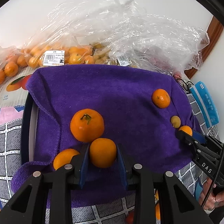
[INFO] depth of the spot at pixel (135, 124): 6.9 inches
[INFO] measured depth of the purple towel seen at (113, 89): 8.0 inches
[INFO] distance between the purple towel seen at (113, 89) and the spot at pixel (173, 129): 5.8 inches
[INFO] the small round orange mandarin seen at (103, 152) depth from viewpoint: 3.8 inches
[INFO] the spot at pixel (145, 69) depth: 8.8 inches
